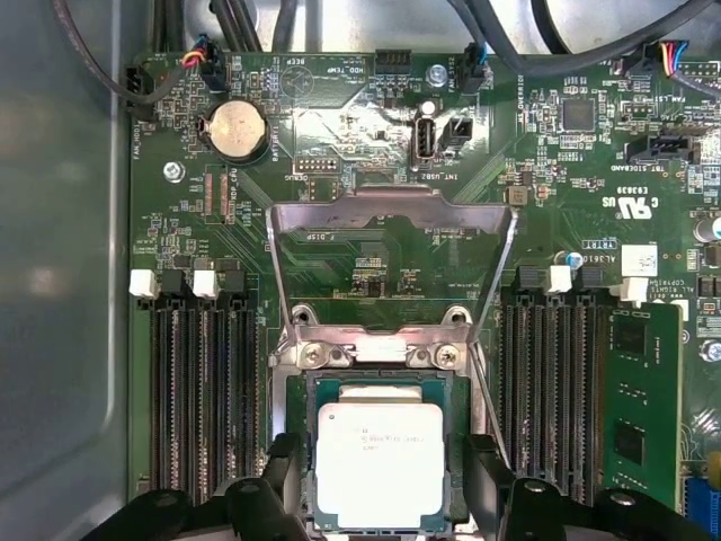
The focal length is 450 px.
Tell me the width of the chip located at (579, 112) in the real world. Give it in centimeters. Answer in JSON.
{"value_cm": 1.2}
